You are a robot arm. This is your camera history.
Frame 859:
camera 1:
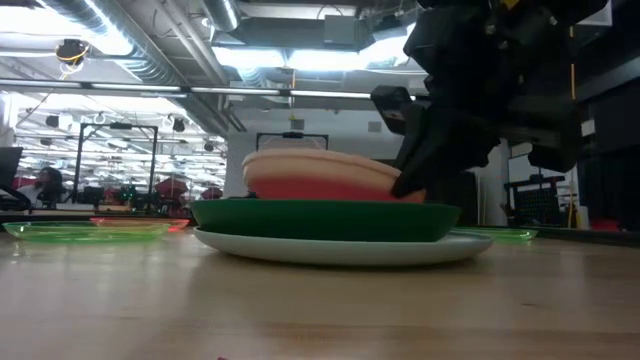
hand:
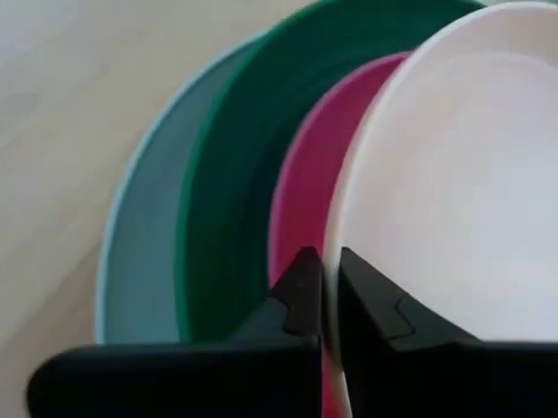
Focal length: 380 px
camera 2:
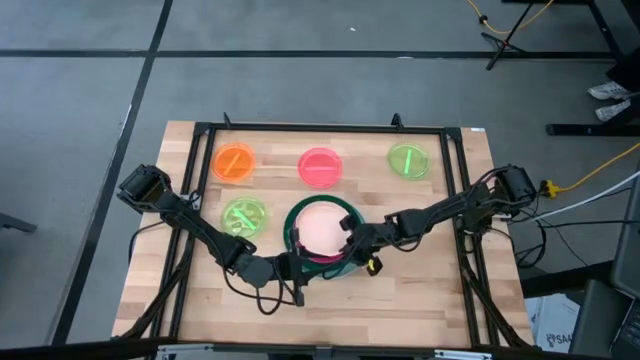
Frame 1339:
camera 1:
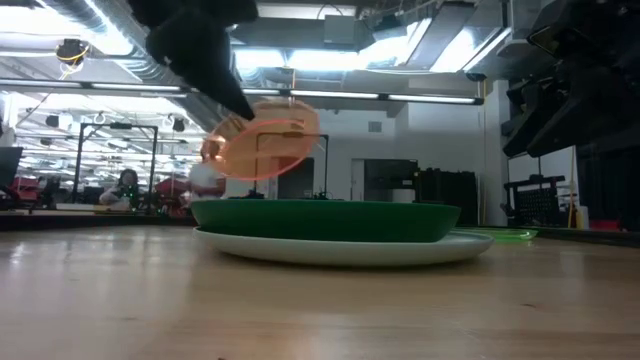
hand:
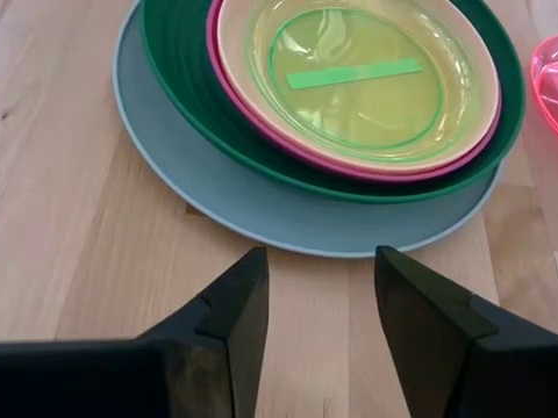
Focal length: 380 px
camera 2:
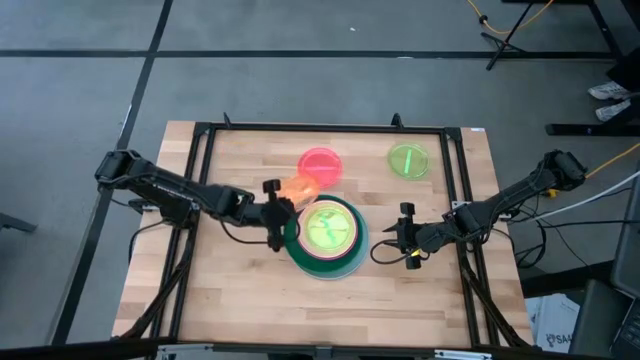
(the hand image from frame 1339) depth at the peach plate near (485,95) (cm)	22.6
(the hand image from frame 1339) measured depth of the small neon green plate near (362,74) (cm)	24.6
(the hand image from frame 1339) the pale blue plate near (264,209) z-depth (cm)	20.3
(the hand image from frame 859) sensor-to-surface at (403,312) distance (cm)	6.7
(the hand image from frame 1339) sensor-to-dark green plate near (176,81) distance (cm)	19.9
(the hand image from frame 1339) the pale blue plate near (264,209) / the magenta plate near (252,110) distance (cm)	5.2
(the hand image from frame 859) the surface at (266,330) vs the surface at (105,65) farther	surface at (105,65)
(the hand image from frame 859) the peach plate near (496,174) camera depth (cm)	13.7
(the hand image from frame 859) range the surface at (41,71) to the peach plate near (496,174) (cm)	17.4
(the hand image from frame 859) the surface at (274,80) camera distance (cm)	13.3
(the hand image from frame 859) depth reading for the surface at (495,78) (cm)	13.5
